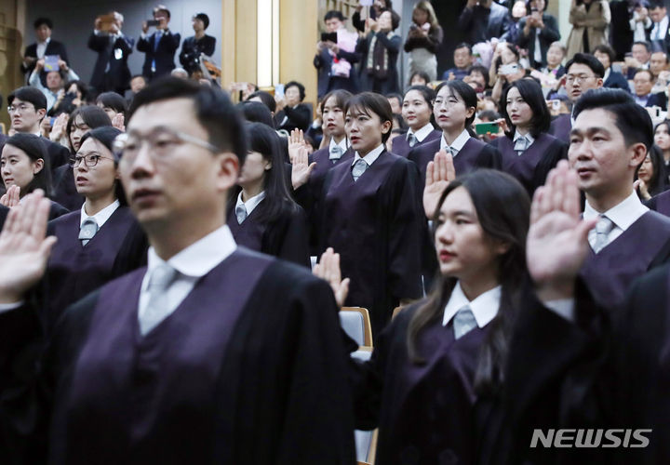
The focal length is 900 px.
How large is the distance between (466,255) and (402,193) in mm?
2818

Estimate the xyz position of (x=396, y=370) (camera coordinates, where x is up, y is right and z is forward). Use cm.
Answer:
(-37, 16, 240)

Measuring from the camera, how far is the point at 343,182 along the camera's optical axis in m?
5.43

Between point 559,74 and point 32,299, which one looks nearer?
point 32,299

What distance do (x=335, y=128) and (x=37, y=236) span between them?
16.2 ft

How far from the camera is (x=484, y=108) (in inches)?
373

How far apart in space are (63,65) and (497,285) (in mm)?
10231

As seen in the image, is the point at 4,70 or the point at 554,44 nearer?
the point at 554,44

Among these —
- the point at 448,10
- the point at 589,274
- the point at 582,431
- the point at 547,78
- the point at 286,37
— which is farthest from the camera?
the point at 448,10

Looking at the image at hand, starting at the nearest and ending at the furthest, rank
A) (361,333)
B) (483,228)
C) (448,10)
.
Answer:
(483,228) → (361,333) → (448,10)

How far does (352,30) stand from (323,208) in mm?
9519

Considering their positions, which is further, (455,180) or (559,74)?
(559,74)

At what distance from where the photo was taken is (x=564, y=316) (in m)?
1.81

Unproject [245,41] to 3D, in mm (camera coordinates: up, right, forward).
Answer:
(2764, -1298, 13062)

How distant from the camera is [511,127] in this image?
633 cm

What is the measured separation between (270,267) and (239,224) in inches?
100

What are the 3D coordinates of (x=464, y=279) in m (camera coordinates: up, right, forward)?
(-0.13, 0.36, 2.51)

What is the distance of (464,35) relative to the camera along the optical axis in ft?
54.7

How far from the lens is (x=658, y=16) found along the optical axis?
38.0 ft

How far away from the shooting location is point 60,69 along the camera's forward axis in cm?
1165

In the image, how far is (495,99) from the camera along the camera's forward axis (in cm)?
949

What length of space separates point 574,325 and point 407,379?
65 cm

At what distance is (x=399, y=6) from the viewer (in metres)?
15.0
